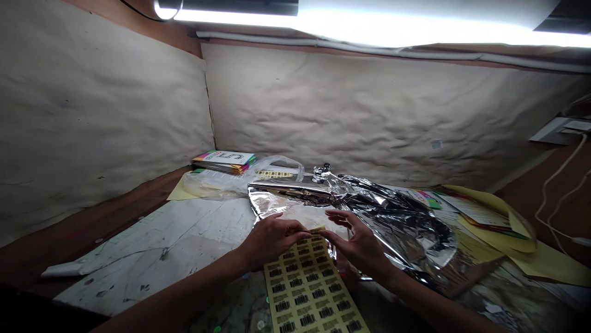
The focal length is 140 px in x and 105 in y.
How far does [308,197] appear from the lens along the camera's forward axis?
1.663 ft

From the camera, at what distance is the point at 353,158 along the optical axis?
59.6 cm

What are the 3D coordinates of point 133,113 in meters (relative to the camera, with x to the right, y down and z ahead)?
(-0.368, -0.166, 0.342)

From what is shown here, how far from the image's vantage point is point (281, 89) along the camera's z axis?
485 mm

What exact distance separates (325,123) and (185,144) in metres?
0.513

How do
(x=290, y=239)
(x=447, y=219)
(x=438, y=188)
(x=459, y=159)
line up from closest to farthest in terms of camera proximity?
(x=290, y=239) → (x=447, y=219) → (x=459, y=159) → (x=438, y=188)

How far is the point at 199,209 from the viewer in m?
0.406

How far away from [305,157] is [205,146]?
432 millimetres

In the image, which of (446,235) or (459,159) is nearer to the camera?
(446,235)

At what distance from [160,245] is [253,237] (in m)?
0.221

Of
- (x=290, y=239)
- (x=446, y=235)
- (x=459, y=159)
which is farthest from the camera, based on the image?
(x=459, y=159)

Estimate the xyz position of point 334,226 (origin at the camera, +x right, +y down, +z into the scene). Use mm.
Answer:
(120, 213, 384)

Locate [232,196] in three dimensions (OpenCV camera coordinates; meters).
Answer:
(-0.180, 0.129, 0.462)

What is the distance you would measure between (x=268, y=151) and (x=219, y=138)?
239 millimetres

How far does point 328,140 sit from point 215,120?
1.587 ft

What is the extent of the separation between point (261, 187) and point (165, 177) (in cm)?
32.5

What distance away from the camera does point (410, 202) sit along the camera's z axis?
451 millimetres

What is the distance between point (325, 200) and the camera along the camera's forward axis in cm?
49.7

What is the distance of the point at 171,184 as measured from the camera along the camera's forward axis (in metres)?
0.494

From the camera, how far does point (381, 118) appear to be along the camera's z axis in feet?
1.594

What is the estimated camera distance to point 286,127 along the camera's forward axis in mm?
564

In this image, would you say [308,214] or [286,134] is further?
[286,134]

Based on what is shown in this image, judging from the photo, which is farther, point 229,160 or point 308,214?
point 229,160
